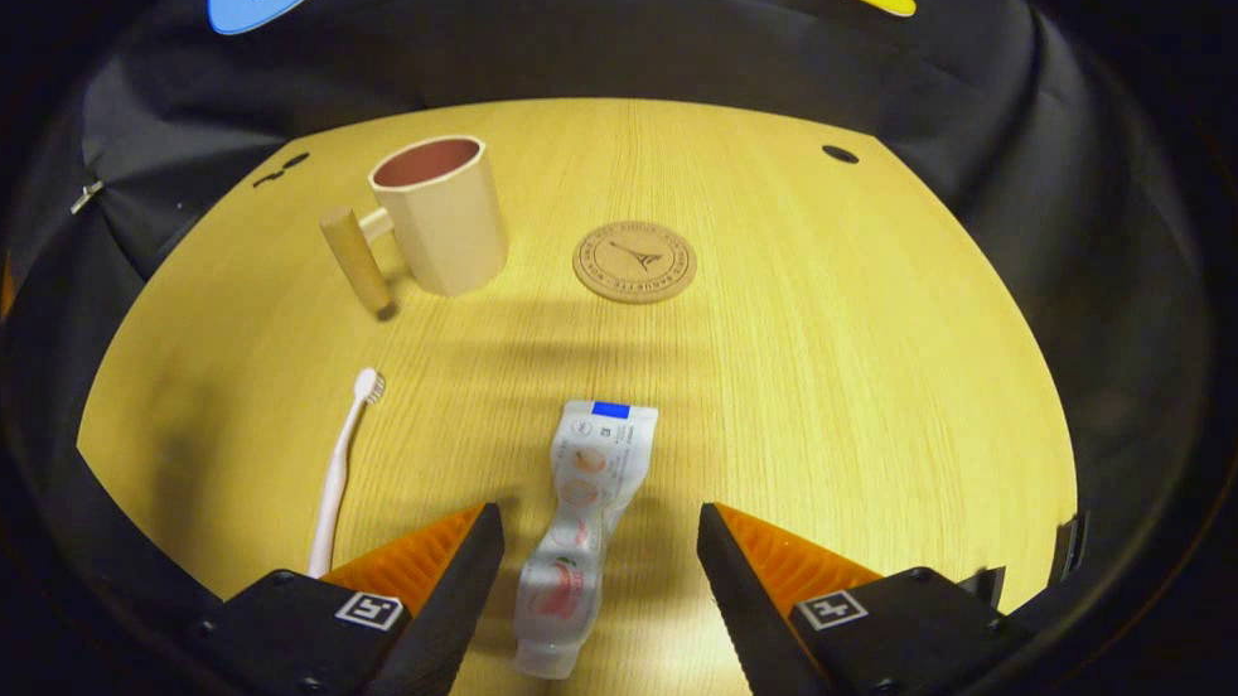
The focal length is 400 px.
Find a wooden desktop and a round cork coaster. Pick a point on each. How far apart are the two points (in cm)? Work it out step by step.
Wooden desktop: pixel (861, 377), depth ≈ 22.1 cm
Round cork coaster: pixel (634, 261), depth ≈ 28.6 cm
Offset in the image plane ≈ 17.1 cm
Depth offset = 28.6 − 22.1 = 6.5 cm
Distance = √(offset in the image plane² + depth offset²) = √(17.1² + 6.5²) = 18.3 cm
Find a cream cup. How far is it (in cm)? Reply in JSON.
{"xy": [435, 211], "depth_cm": 21.4}
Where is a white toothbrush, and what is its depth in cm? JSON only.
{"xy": [339, 478], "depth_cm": 18.1}
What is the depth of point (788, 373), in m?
0.226
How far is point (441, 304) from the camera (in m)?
0.269
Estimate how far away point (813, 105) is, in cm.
45.6
